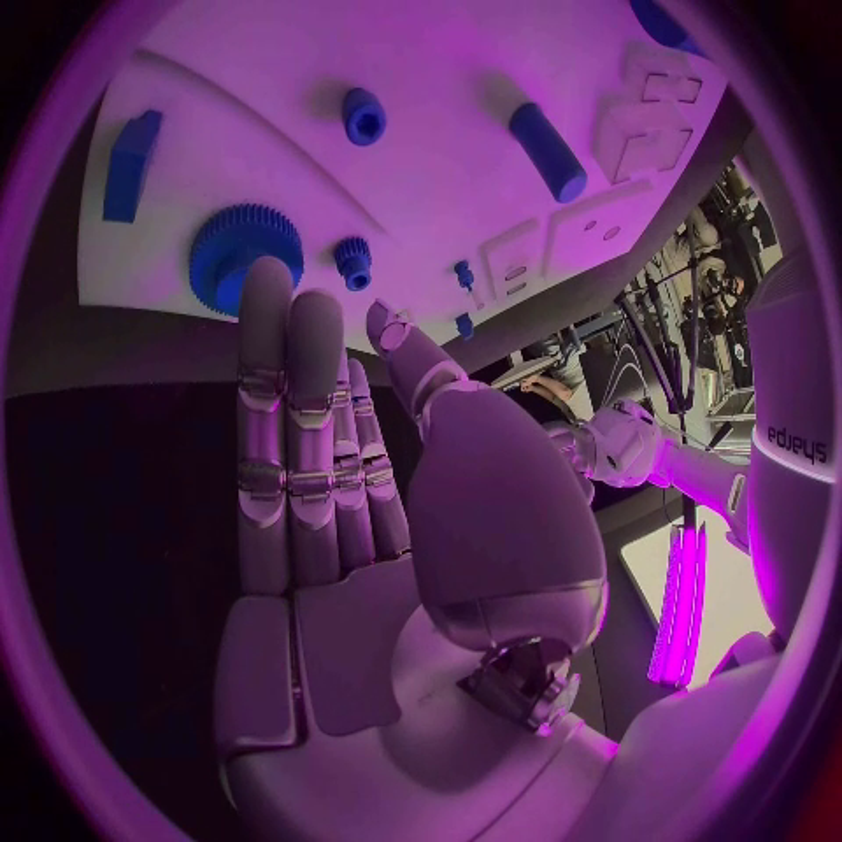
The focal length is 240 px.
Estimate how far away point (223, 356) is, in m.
0.172
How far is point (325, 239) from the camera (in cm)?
11.5
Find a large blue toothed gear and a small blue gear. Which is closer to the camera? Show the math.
Large blue toothed gear: pixel (237, 258), depth ≈ 7.8 cm
Small blue gear: pixel (351, 262), depth ≈ 12.1 cm
Depths: 7.8 < 12.1
Closer to the camera: large blue toothed gear
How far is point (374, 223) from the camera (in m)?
0.119
